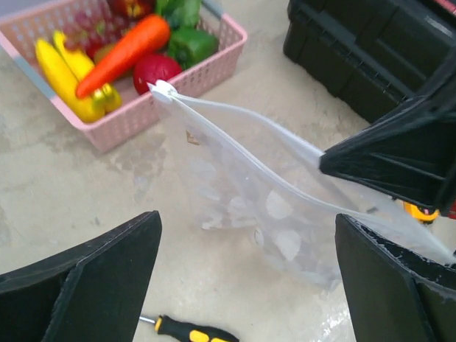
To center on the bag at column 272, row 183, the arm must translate right.
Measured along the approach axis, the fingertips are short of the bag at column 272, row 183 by 0.074 m.
